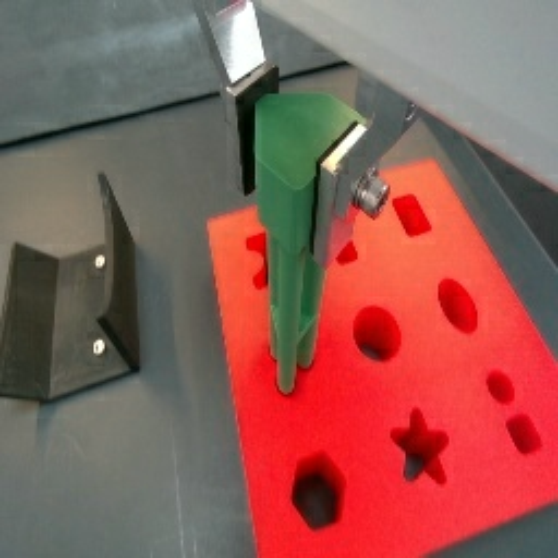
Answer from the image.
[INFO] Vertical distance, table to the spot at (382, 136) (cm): 21
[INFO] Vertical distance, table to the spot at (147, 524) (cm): 0
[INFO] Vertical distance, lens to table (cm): 28
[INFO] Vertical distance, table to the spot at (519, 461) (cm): 5
